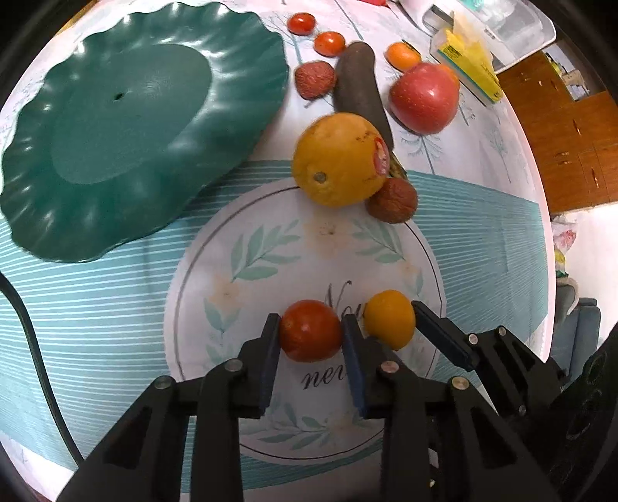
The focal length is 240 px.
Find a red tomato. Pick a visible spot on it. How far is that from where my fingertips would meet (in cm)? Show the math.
Where the fingertips would meet: at (307, 323), depth ≈ 13.1 cm
Red tomato: at (309, 329), depth ≈ 10.5 cm
Forward = object depth - fingertip depth = 10.5 - 13.1 = -2.6 cm
Right of the fingertips ≈ 0.1 cm
Down from the fingertips ≈ -0.4 cm
Total distance = √(forward² + right² + down²) = √((-2.6)² + 0.1² + (-0.4)²) = 2.6 cm
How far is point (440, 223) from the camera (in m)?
0.177
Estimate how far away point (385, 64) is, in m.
0.180
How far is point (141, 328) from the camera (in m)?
0.106
